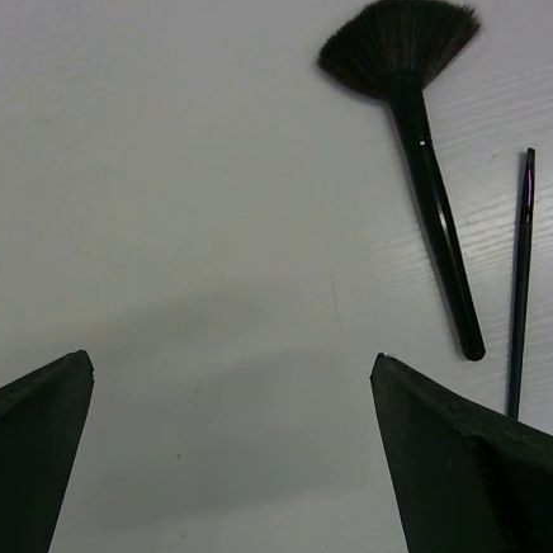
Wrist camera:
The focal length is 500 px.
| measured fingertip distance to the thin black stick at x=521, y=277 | 177 mm |
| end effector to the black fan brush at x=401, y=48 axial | 177 mm |
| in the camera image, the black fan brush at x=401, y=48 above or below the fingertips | above |
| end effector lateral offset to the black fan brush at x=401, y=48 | right: 83 mm |
